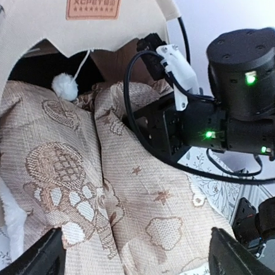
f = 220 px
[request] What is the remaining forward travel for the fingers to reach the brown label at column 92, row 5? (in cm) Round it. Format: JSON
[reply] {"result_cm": 18}
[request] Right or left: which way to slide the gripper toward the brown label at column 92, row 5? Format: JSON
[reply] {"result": "left"}
